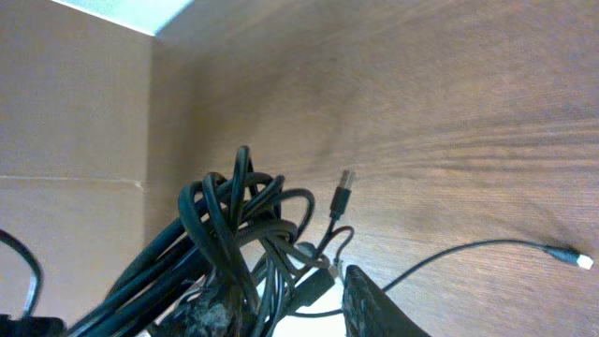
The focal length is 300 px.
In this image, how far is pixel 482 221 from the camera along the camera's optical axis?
0.27 meters

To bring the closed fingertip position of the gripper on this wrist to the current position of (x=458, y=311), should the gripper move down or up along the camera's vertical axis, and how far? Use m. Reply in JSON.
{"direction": "down", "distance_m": 0.096}

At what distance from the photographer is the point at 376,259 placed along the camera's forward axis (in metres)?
0.34

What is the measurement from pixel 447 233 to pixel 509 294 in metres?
0.07

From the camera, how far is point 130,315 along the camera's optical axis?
3.73 inches

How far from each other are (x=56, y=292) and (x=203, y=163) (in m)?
0.45

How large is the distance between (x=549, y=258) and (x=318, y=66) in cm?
31.9

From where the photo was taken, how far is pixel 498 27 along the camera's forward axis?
266 mm

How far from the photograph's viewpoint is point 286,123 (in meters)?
0.45

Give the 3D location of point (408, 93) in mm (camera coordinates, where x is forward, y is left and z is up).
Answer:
(320, -118, 79)

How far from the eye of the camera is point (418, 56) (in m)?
0.32

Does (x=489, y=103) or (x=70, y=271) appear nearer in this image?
(x=489, y=103)

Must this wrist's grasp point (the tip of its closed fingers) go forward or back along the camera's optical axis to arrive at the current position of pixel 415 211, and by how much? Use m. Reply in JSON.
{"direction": "forward", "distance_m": 0.213}

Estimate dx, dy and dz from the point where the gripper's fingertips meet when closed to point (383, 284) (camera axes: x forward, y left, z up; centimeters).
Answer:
(23.3, -9.4, -9.1)

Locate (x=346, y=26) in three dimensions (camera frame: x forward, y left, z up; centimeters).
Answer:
(38.2, -6.3, 17.8)

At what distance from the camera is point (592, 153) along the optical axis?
22.0 cm

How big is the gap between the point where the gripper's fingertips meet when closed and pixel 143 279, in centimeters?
5.1

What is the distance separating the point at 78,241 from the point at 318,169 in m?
0.63

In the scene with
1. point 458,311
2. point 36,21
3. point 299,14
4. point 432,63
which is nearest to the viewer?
point 458,311

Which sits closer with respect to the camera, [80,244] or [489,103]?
[489,103]

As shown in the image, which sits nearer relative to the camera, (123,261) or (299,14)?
(299,14)

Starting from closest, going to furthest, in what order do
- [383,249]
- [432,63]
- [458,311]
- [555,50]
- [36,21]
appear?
[555,50], [458,311], [432,63], [383,249], [36,21]

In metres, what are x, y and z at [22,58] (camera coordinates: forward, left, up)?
(0.634, 0.577, 0.230)

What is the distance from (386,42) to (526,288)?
272mm

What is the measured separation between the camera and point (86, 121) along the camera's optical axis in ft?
2.34

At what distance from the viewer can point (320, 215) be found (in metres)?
0.39

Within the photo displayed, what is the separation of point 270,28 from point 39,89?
54.6 cm
